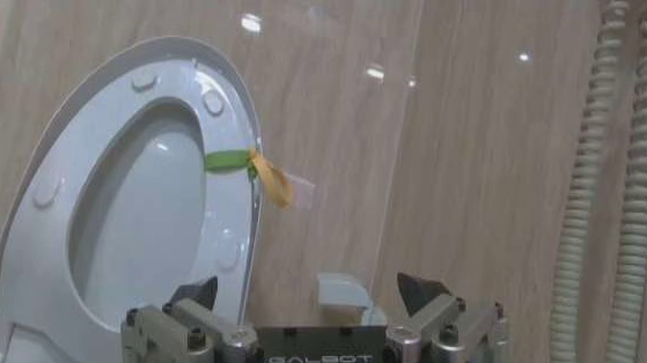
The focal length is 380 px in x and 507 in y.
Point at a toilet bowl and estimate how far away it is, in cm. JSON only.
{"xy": [120, 219], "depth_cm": 65.3}
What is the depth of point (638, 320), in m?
0.290
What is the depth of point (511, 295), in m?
0.441
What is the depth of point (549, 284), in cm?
38.7
